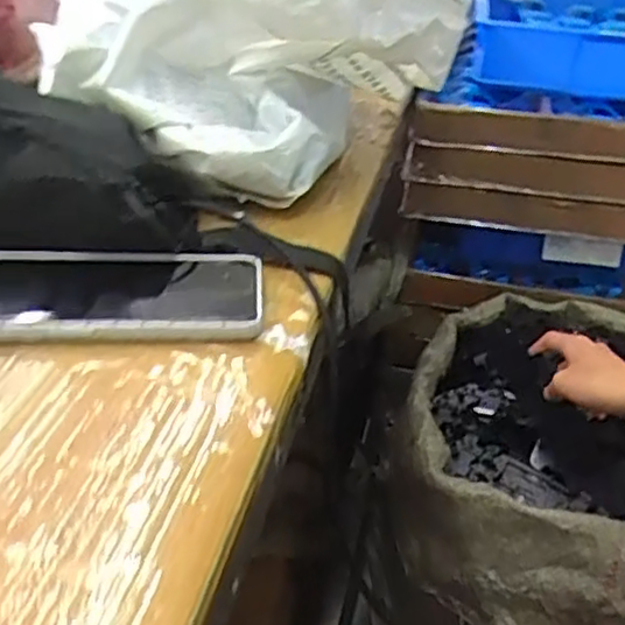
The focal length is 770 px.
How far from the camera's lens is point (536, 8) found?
1.217 metres

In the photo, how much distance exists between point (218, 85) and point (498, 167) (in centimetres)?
43.1

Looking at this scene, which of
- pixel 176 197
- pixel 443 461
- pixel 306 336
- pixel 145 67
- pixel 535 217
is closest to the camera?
pixel 306 336

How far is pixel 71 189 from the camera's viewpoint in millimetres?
458

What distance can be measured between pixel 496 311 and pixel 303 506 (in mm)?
335

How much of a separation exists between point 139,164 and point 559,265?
0.673m

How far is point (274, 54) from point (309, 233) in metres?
0.140

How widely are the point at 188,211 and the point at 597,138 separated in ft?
1.884

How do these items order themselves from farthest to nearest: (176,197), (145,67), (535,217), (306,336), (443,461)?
1. (535,217)
2. (443,461)
3. (145,67)
4. (176,197)
5. (306,336)

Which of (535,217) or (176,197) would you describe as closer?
(176,197)

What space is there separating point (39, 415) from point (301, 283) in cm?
18.1

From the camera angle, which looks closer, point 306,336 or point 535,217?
point 306,336

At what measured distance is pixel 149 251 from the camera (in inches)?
19.03

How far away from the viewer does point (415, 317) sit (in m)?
1.043

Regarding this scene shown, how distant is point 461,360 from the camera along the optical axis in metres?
0.903

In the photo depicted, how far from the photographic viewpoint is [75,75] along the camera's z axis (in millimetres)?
596

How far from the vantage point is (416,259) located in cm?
107.9

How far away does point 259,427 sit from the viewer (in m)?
0.378

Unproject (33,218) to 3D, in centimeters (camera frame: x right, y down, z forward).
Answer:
(-16.6, -5.6, 47.0)

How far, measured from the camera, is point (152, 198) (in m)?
0.492

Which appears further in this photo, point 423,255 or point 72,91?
point 423,255

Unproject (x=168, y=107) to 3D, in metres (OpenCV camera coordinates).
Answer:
(-0.103, -0.148, 0.564)

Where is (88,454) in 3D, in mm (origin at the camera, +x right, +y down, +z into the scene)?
(-100, 64, 352)
